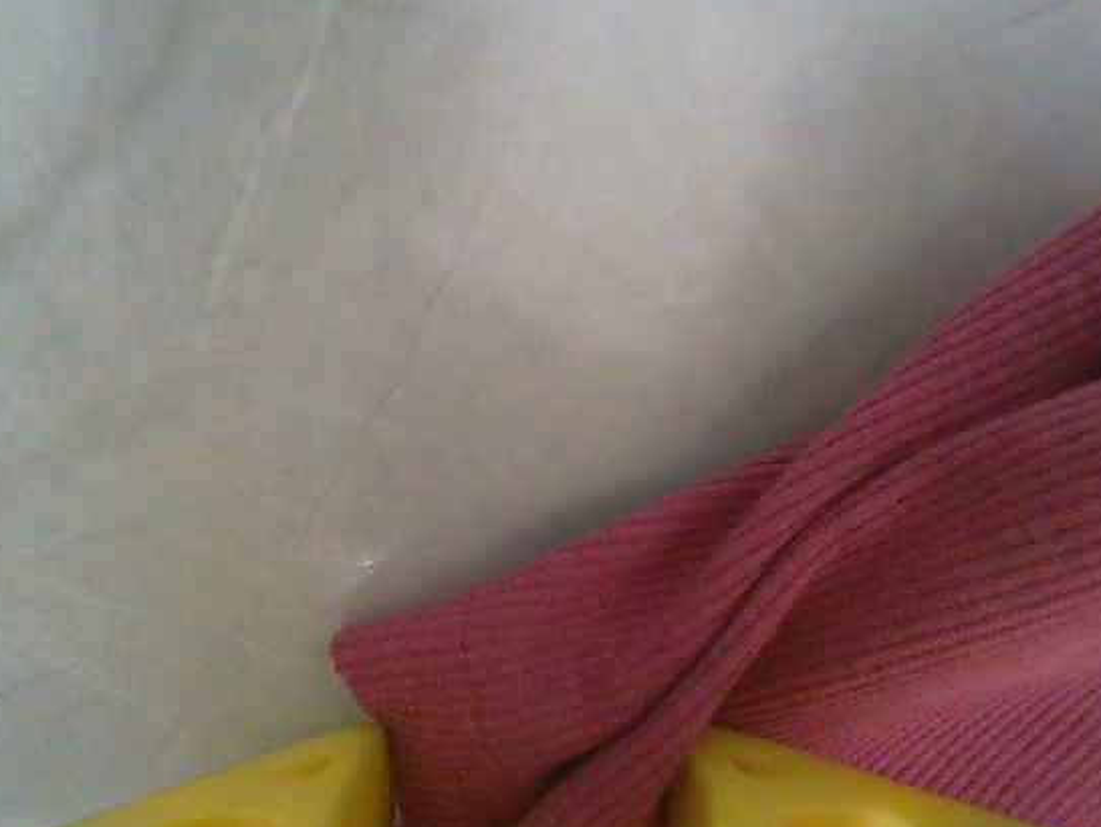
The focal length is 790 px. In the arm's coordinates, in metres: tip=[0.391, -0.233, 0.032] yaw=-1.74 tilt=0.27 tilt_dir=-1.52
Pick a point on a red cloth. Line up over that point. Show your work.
Red cloth: at (858, 565)
Where the gripper would land: (529, 766)
Gap right in the picture ≈ 0.032 m
Gap up in the picture ≈ 0.029 m
Picture right, in the arm's axes = (cos(yaw), sin(yaw)) = (cos(-1.74), sin(-1.74)) = (-0.168, -0.986)
Picture up, in the arm's axes = (-sin(yaw), cos(yaw)) = (0.986, -0.168)
Move = gap right · picture right + gap up · picture up = 0.032 · (-0.168, -0.986) + 0.029 · (0.986, -0.168) = (0.023, -0.036) m
Target = tip + move = (0.391, -0.233) + (0.023, -0.036) = (0.414, -0.269) m
Length of the move = √(0.023² + (-0.036)²) = 0.043 m
Lined up already (within 0.02 m)? 0.043 ≥ 0.02, so no
